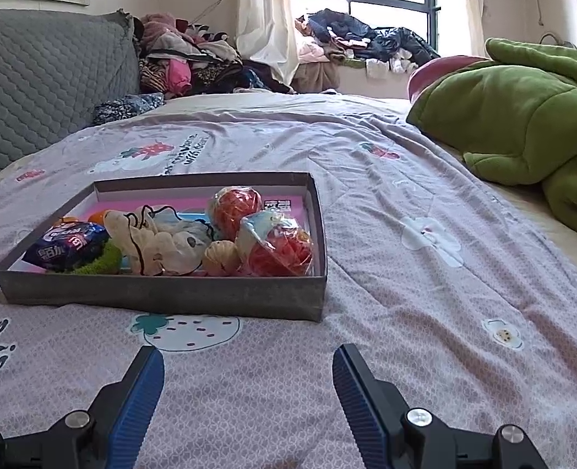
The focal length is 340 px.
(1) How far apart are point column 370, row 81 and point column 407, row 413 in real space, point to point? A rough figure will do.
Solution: around 292 centimetres
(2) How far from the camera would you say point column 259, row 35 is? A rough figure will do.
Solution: around 217 centimetres
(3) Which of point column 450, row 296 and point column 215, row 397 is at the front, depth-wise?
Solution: point column 215, row 397
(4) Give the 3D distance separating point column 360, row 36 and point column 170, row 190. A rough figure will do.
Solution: around 288 centimetres
